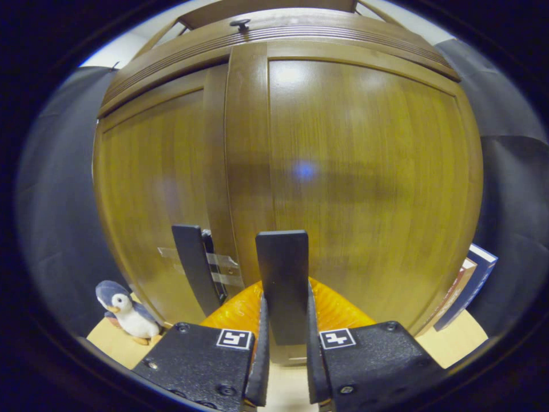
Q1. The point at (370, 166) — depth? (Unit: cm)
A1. 13.1 centimeters.

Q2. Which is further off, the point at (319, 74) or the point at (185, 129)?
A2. The point at (185, 129).

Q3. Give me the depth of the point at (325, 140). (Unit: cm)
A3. 13.0 centimeters.

